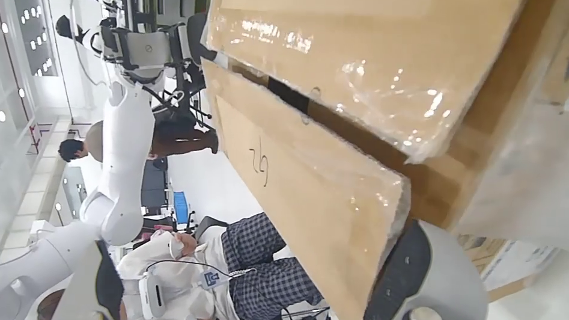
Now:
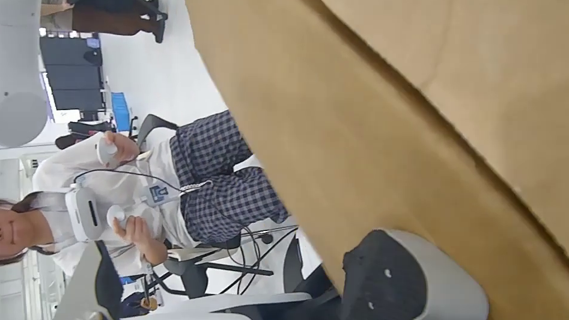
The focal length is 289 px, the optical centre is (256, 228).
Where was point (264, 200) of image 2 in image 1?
[300, 286]
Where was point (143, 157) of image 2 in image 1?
[200, 249]
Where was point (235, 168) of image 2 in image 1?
[274, 257]
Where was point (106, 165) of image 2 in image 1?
[175, 258]
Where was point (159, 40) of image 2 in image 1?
[215, 151]
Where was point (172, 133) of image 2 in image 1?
[223, 229]
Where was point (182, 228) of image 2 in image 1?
[230, 308]
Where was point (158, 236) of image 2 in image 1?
[210, 316]
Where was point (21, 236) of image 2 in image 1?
hidden
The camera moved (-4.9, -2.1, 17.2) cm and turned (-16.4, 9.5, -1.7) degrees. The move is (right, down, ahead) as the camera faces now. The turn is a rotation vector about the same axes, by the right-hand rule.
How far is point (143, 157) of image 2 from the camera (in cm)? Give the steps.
Match in image 1: (200, 249)
Lens distortion: small
Without the rotation = (200, 249) rotated by (16.4, -9.5, 1.7) degrees = (147, 161)
Disparity in x = 147 - 143 = 4 px, too small to triangulate
Estimated depth ≈ 96.1 cm
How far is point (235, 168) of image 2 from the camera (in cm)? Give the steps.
Match in image 1: (274, 257)
Lens distortion: small
Without the rotation = (274, 257) rotated by (16.4, -9.5, 1.7) degrees = (226, 173)
Disparity in x = 226 - 235 = -9 px, too small to triangulate
Estimated depth ≈ 91.0 cm
